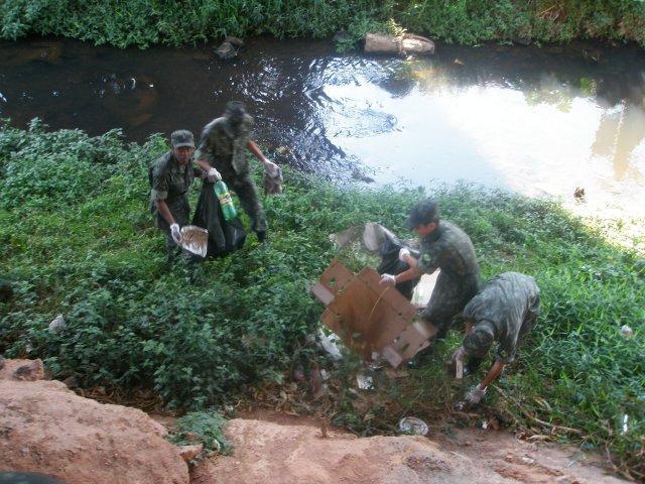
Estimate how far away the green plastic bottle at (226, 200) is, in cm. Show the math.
Opposite edges: (218, 180), (232, 220)
True span ≈ 40.3 cm
Apparent span = √((232 - 218)² + (220 - 180)²) = 42 px
Focal length ≈ 610 px
Depth = focal length × true span / apparent span = 610 × 40.3 / 42 = 585.3 cm
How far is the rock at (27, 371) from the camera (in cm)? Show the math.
Opposite edges: (13, 374), (43, 368)
True span ≈ 22.9 cm
Apparent span = √((43 - 13)² + (374 - 368)²) = 31 px
Depth = focal length × true span / apparent span = 610 × 22.9 / 31 = 450.6 cm
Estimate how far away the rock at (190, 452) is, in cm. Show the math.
Opposite edges: (178, 449), (203, 449)
True span ≈ 15.7 cm
Apparent span = 203 - 178 = 25 px
Depth = focal length × true span / apparent span = 610 × 15.7 / 25 = 383.1 cm
